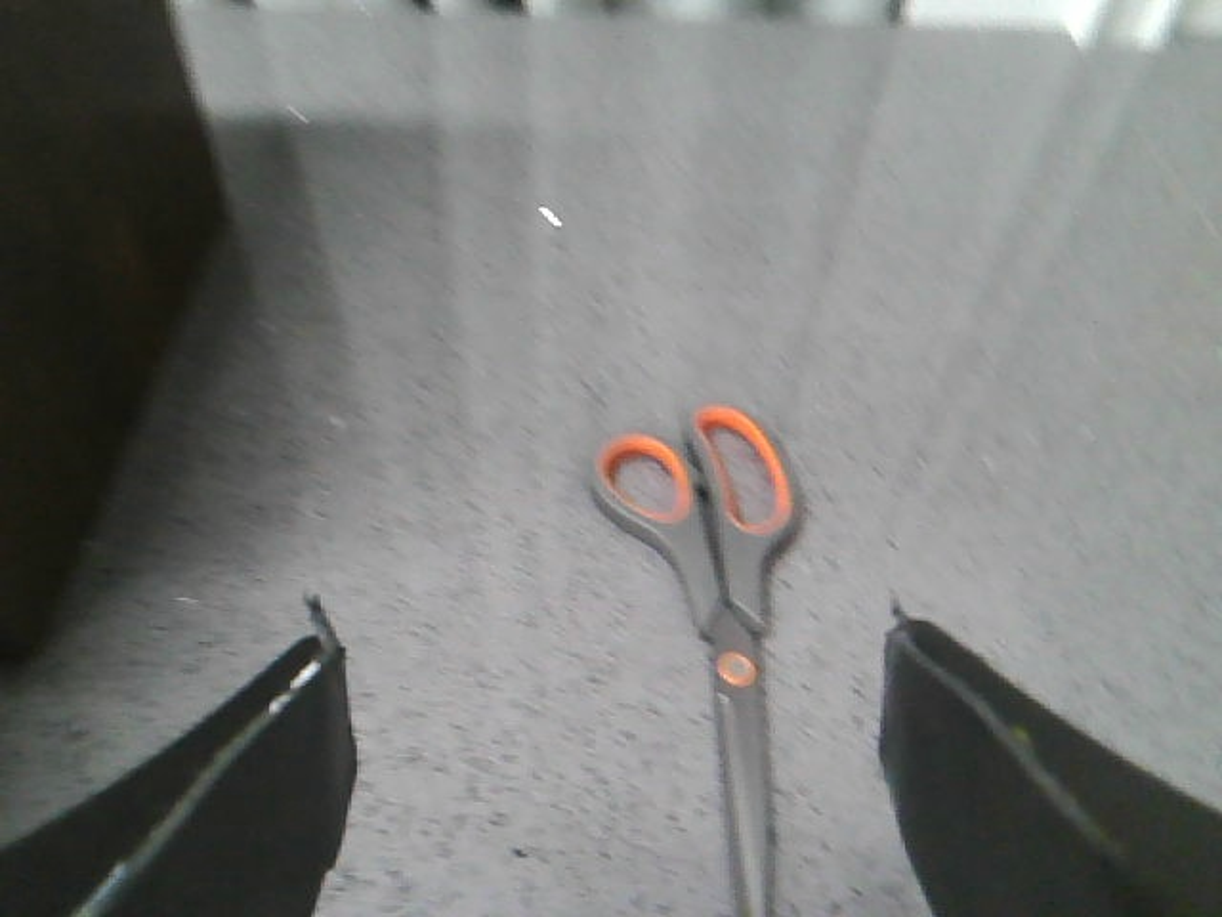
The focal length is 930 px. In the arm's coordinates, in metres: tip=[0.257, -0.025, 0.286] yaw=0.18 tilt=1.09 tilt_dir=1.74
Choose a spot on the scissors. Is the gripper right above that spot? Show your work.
Scissors: at (718, 553)
Going straight down, the gripper lands: below the picture
Gap right in the picture ≈ 0.039 m
Gap up in the picture ≈ 0.136 m
Picture right, in the arm's axes = (cos(yaw), sin(yaw)) = (cos(0.18), sin(0.18)) = (0.984, 0.179)
Picture up, in the arm's axes = (-sin(yaw), cos(yaw)) = (-0.179, 0.984)
Move = gap right × picture right + gap up × picture up = 0.039 × (0.984, 0.179) + 0.136 × (-0.179, 0.984) = (0.014, 0.141) m
Goal = tip + move = (0.257, -0.025) + (0.014, 0.141) = (0.271, 0.116) m
Distance to move = √(0.014² + 0.141²) = 0.142 m
Lined up (within 0.02 m)? 0.142 ≥ 0.02, so no
